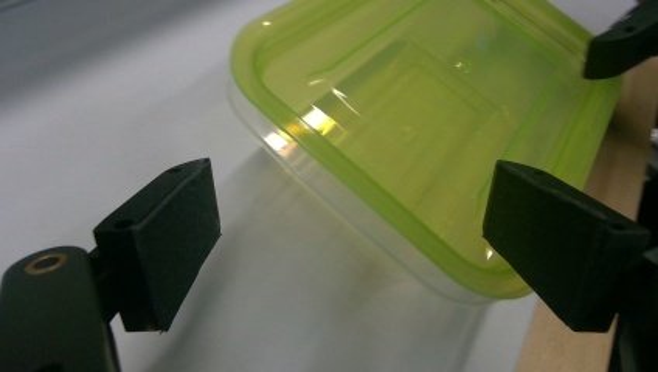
Operator: How far into the scene is the lid located at (419, 126), counting from the camera?
[A] 4.2 cm [B] 17.4 cm [C] 8.6 cm [D] 2.1 cm
Robot: B
Operator: Give me the range from the camera to point (180, 62).
[A] 15.3 cm [B] 7.0 cm
Robot: A
Operator: What depth would a depth sensor at the camera report for point (36, 247)?
[A] 6.0 cm [B] 10.6 cm
Robot: B
Operator: Compare the depth of point (132, 115) and point (126, 278); which is closer to the camera?
[A] point (132, 115) [B] point (126, 278)
Robot: B
Operator: What's the z-distance of point (391, 58) from the camera?
[A] 11.7 cm [B] 19.0 cm
Robot: B
Operator: Please verify whether the lens is less than 9 cm from point (252, 155).
[A] No [B] Yes
Robot: A
Operator: Give me the range from the camera to point (320, 59).
[A] 17.6 cm [B] 27.1 cm [C] 11.4 cm [D] 7.4 cm
Robot: A
Operator: In three-dimensional space, how far apart are point (126, 278) and the lid located at (419, 126)?
[A] 38.9 cm [B] 14.7 cm [C] 63.3 cm [D] 24.0 cm
Robot: B
